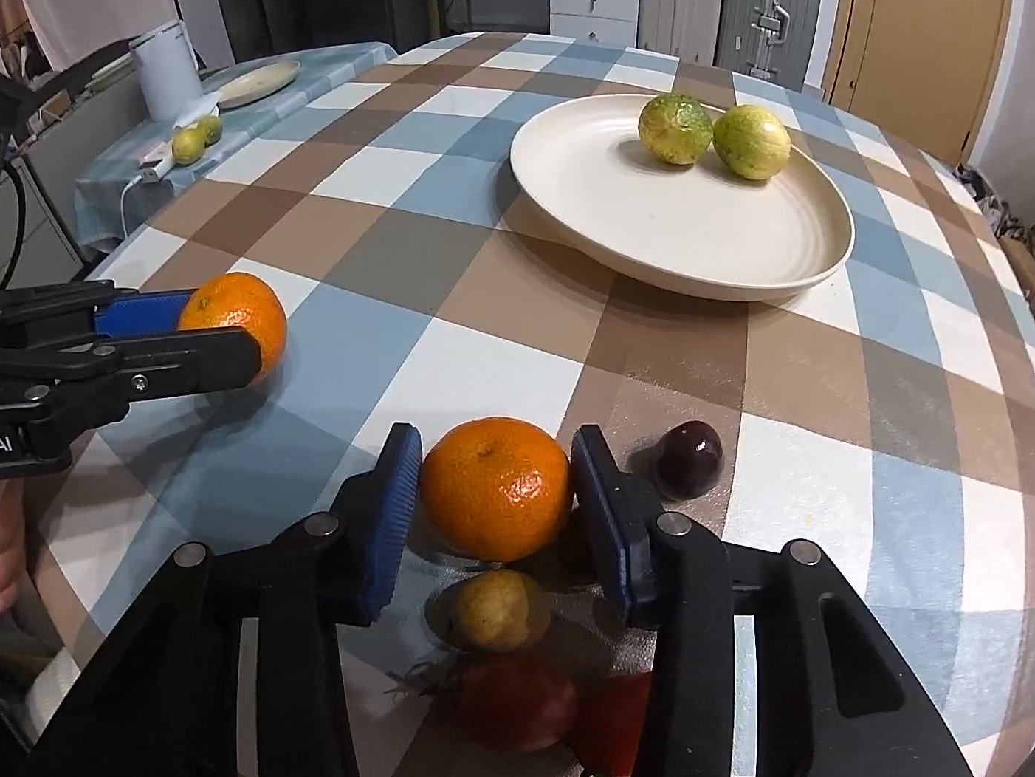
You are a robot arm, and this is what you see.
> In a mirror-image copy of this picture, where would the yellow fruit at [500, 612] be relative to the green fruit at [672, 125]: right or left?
right
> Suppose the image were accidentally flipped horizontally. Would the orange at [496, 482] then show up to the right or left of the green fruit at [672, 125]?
right
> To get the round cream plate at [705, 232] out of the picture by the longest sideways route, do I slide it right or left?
left
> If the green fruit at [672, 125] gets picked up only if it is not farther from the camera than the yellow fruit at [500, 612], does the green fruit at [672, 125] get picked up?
no
